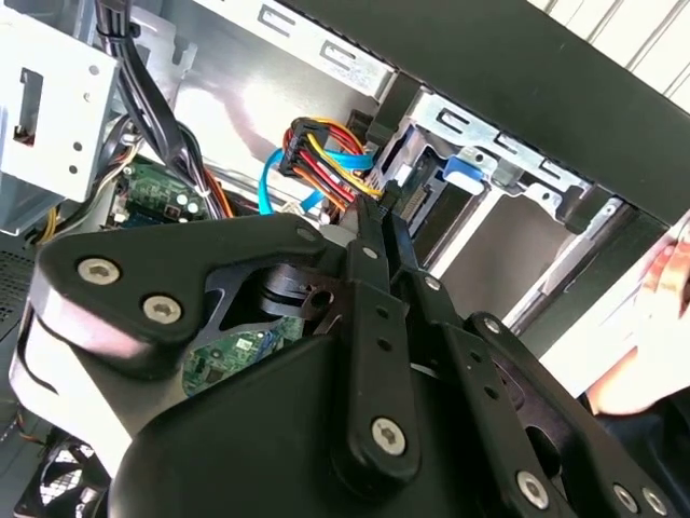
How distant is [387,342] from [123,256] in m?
0.052

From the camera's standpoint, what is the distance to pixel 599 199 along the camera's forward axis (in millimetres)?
171

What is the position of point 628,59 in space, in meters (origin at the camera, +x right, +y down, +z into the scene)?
(0.206, -0.143, 0.306)

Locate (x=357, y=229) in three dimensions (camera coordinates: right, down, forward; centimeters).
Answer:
(0.4, -0.9, 13.6)

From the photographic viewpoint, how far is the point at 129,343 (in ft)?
0.214

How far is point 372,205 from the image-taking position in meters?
0.156

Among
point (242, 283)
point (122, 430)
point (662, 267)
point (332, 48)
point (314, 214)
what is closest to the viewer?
point (122, 430)

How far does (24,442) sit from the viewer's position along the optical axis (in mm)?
338

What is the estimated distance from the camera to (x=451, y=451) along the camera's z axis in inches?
3.00

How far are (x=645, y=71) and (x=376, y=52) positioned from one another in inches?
11.05

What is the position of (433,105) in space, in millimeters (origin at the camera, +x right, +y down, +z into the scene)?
(32, -54, 151)

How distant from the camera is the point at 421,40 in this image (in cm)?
13.7

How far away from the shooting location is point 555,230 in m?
0.215

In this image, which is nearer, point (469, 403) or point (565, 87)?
point (469, 403)

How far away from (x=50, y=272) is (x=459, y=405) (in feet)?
0.248

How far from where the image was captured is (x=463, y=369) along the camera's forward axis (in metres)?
0.089

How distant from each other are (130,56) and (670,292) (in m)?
0.438

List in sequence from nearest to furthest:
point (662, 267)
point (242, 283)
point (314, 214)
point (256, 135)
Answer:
point (242, 283), point (314, 214), point (256, 135), point (662, 267)

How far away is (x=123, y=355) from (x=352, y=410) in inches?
1.45

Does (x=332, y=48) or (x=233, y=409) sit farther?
(x=332, y=48)

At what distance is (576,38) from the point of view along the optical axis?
13.7 centimetres

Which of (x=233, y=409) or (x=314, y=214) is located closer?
(x=233, y=409)
